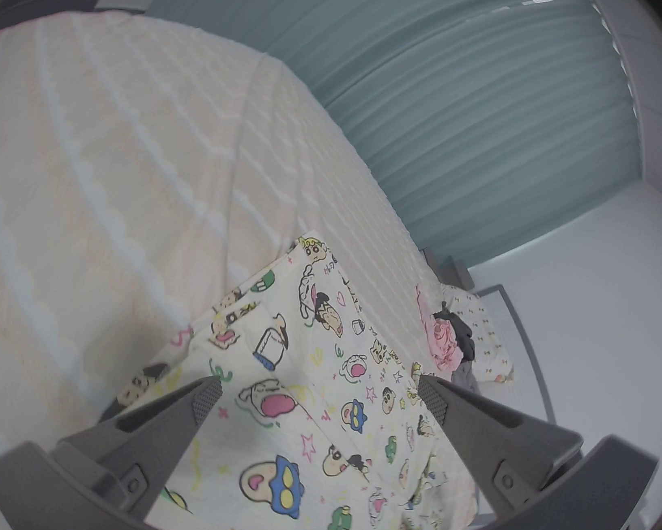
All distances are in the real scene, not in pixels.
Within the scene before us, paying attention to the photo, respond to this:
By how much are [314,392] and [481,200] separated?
65.36 inches

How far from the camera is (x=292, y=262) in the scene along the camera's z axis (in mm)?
233

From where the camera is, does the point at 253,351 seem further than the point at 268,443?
Yes

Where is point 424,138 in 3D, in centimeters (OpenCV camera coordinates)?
(57.7, -77.1, 112.6)

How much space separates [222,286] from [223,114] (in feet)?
0.901

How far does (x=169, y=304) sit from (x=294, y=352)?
0.369ft

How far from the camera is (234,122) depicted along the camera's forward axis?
0.263 m

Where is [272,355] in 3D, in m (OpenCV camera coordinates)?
(-0.043, 0.068, 0.145)

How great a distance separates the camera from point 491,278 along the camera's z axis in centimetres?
149.6

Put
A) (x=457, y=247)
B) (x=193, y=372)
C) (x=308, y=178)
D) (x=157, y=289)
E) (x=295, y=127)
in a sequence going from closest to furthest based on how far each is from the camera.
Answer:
(x=193, y=372), (x=157, y=289), (x=308, y=178), (x=295, y=127), (x=457, y=247)

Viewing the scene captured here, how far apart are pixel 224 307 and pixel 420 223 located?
5.202 feet

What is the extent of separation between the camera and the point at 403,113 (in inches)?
41.57

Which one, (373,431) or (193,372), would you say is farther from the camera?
(373,431)

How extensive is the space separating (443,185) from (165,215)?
1535mm

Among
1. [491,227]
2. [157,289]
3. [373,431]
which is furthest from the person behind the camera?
[491,227]

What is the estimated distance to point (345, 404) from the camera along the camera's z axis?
223 millimetres

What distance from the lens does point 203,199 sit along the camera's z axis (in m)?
0.179

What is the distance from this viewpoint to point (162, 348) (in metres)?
0.109

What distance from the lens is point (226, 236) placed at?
17.9 cm

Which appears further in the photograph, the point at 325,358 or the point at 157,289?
the point at 325,358

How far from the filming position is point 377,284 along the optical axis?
0.468 meters

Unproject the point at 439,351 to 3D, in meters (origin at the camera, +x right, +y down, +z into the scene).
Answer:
(0.379, 0.292, 0.650)

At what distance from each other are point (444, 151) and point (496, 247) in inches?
37.44
